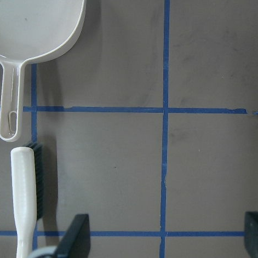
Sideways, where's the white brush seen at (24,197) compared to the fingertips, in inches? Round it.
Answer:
9 inches left
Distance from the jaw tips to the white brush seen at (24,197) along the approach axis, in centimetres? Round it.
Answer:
roughly 26 centimetres
